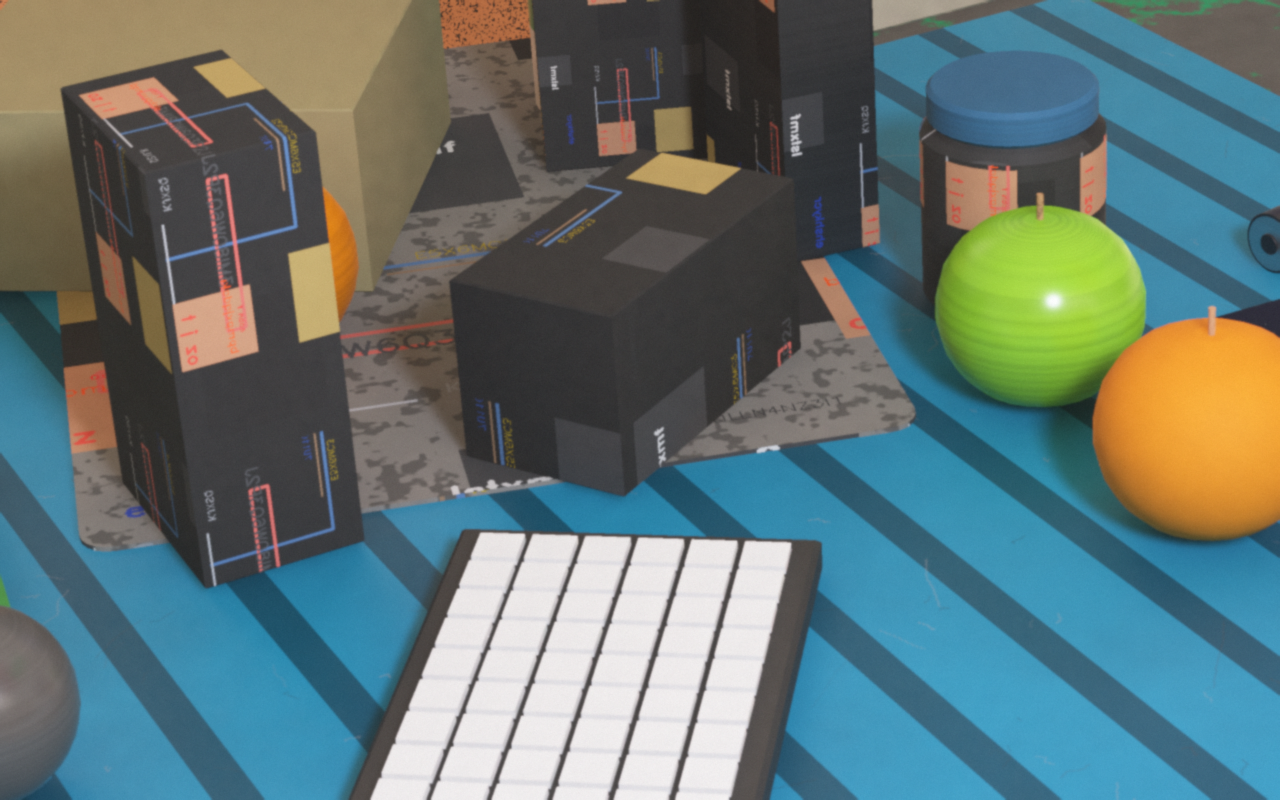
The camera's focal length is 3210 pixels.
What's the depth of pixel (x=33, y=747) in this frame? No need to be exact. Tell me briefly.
101 cm or so.
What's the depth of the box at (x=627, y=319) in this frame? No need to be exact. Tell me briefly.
116 cm or so.
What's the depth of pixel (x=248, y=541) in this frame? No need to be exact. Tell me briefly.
115 cm or so.
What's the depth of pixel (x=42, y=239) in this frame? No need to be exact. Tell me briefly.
136 cm or so.
